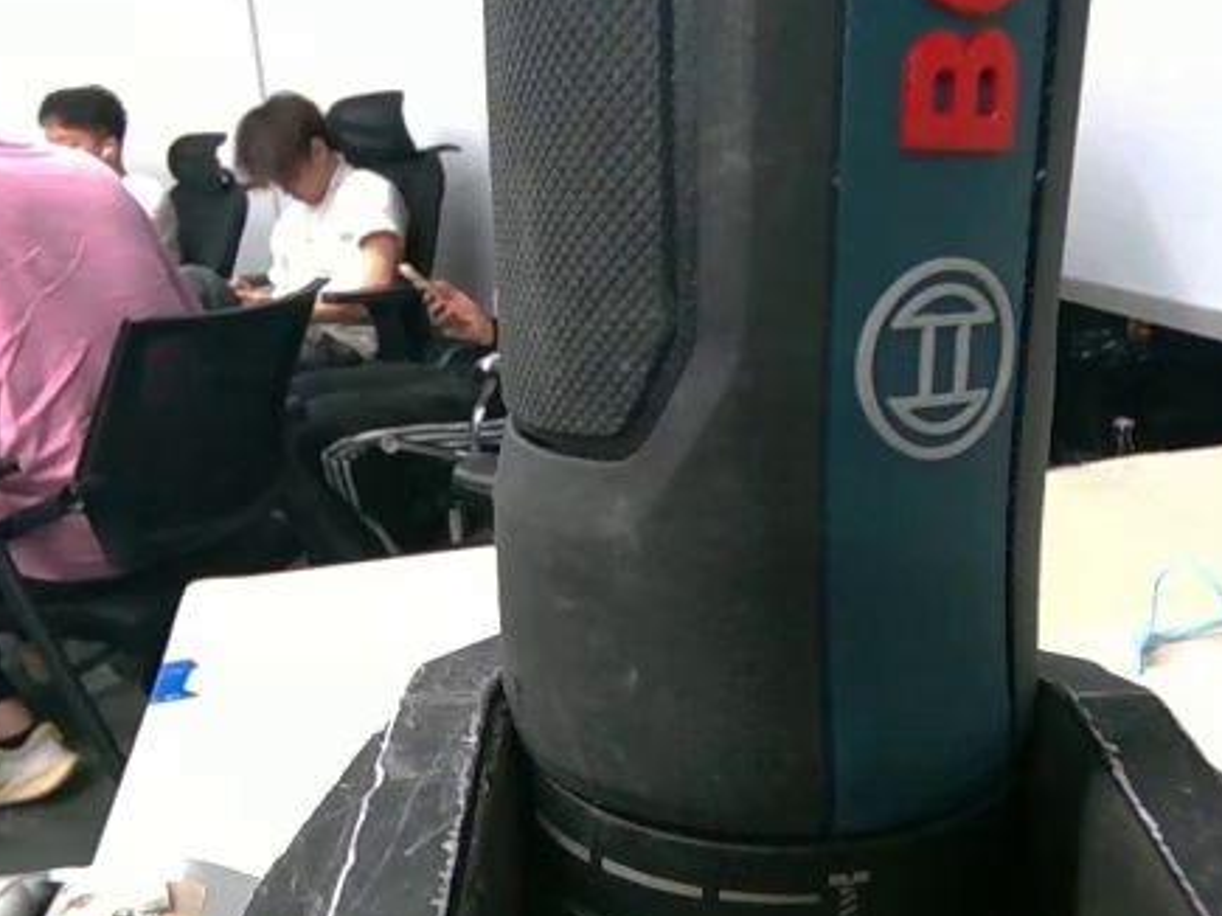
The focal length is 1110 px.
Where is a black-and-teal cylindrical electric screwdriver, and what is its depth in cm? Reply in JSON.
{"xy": [782, 99], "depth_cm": 5.7}
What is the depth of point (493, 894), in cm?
6.7
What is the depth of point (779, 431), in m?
0.06
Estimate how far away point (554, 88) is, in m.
0.06
